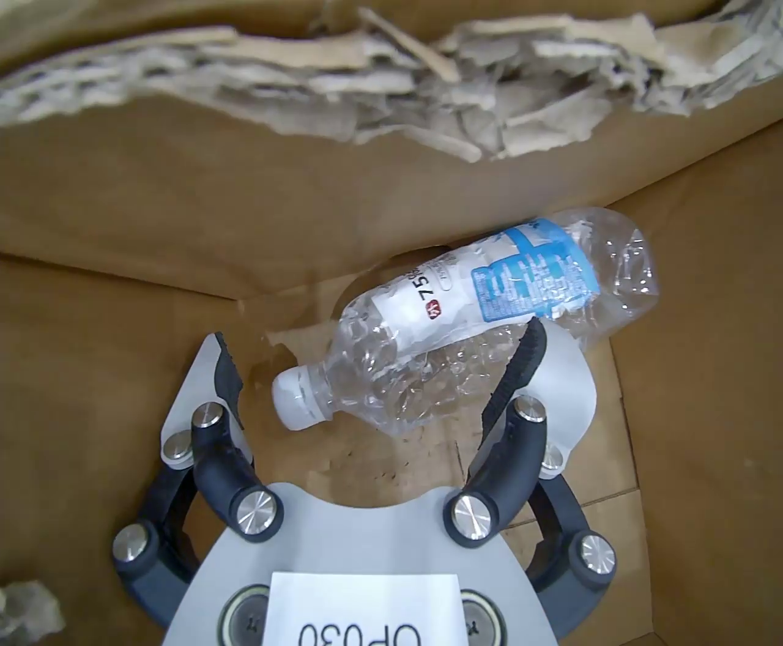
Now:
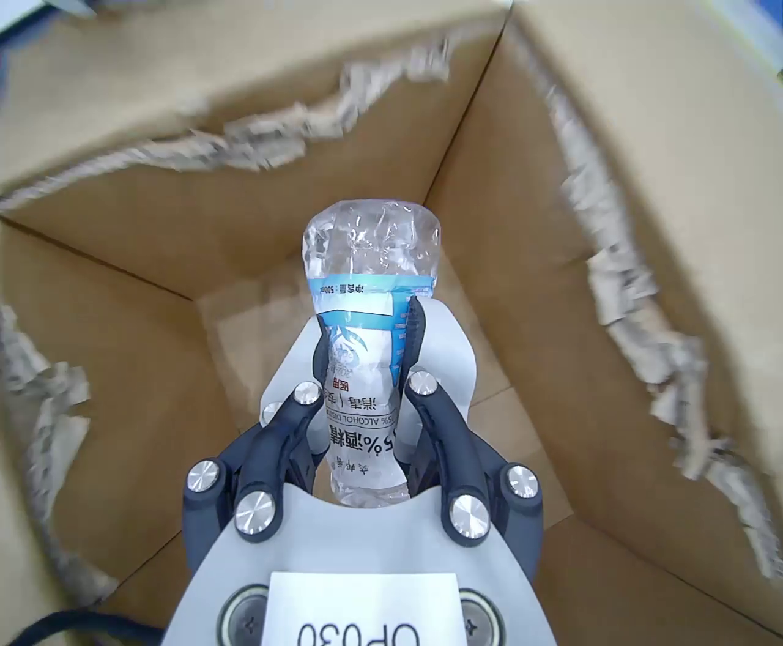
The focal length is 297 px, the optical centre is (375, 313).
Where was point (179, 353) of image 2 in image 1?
hidden
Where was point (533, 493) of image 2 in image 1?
on the gripper
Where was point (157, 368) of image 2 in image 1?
hidden
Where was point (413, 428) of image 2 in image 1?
moved
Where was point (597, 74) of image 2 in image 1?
out of view
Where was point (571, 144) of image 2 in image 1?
out of view
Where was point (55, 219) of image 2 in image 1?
out of view
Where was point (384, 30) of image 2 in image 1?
out of view
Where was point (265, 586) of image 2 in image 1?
on the gripper
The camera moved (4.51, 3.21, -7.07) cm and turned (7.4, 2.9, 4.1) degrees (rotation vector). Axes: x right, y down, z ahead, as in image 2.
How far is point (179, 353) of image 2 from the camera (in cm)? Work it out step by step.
Same point in image 1: hidden, so can't triangulate
Depth ~ 19.4 cm
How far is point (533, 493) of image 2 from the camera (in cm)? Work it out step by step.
Same point in image 1: it moves with the camera, so can't triangulate
Depth ~ 6.5 cm
